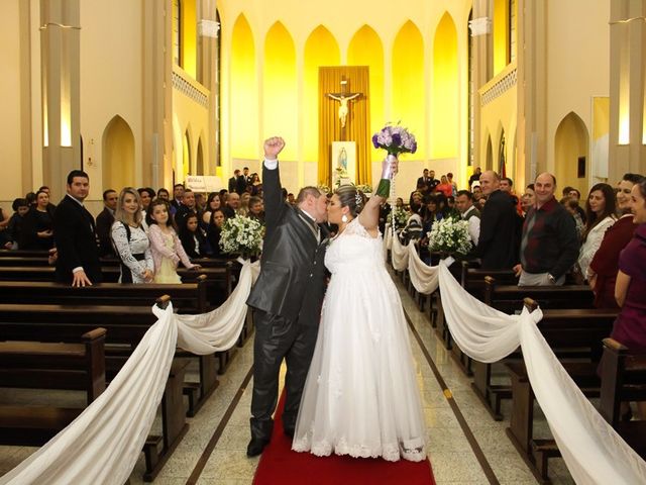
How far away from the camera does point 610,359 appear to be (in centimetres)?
344

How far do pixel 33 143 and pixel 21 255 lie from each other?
13.6 ft

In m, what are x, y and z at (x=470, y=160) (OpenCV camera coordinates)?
(5.16, -2.87, 23.17)

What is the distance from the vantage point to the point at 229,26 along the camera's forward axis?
23234 mm

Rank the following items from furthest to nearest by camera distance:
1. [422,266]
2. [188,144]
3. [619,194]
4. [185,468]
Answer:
[188,144] → [422,266] → [619,194] → [185,468]

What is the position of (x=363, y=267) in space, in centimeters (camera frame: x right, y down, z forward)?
(27, 17, 444)

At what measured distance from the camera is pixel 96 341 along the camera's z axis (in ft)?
11.5

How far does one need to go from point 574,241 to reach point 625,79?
5148mm

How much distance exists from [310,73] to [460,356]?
20948 millimetres

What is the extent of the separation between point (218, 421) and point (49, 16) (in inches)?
356

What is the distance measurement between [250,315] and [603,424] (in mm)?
6035

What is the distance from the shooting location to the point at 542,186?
6.07 metres

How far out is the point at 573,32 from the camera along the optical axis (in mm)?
13977

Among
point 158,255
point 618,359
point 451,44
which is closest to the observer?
point 618,359

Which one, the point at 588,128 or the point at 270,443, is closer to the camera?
the point at 270,443

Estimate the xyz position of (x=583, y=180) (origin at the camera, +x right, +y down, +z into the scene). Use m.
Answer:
(5.86, -1.39, 14.91)

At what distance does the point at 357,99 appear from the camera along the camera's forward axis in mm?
25875

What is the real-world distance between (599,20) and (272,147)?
37.3 feet

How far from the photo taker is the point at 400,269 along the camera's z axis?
1289 centimetres

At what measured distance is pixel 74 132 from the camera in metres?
11.6

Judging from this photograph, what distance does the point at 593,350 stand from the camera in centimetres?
507

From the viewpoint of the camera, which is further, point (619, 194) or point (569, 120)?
point (569, 120)

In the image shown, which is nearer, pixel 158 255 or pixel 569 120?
pixel 158 255
